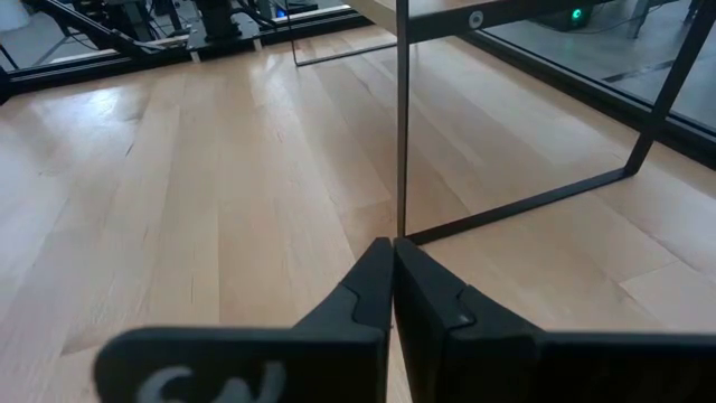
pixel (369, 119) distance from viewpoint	39.7 centimeters
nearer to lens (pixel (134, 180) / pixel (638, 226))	pixel (638, 226)
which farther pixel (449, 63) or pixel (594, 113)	pixel (449, 63)
